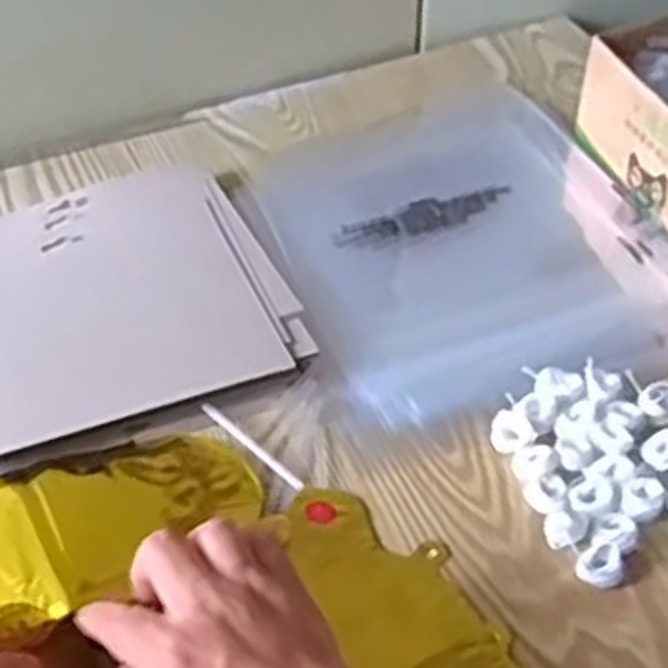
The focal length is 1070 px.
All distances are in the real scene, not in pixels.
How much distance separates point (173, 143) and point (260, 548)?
43.5 cm

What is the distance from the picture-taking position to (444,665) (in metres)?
0.481

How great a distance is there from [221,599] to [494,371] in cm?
27.9

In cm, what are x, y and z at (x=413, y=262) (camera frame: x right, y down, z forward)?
(4.8, -4.3, 69.4)

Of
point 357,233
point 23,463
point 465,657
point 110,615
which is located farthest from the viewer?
point 357,233

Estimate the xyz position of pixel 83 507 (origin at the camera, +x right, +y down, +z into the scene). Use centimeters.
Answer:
(-12.9, 8.9, 53.8)

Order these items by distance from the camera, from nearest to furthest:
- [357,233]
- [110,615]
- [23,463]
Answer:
[110,615] → [23,463] → [357,233]

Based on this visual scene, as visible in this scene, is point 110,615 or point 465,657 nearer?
point 110,615

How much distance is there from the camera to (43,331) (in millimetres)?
629

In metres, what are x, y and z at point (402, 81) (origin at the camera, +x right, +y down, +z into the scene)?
(0.049, -0.186, 0.857)

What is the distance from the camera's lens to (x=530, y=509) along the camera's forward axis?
54.9cm

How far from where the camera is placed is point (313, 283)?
0.674m

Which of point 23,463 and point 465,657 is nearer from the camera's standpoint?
point 465,657

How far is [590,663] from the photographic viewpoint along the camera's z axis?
1.599 feet

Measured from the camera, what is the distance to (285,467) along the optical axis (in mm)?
567

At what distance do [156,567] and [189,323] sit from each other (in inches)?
9.33

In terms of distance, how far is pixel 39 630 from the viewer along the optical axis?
43.6 cm

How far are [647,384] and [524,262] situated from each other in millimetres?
127

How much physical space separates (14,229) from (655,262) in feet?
1.317

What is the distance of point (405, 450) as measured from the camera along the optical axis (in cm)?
58.2

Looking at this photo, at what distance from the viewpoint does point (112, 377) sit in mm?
611

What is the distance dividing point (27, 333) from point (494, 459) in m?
0.278
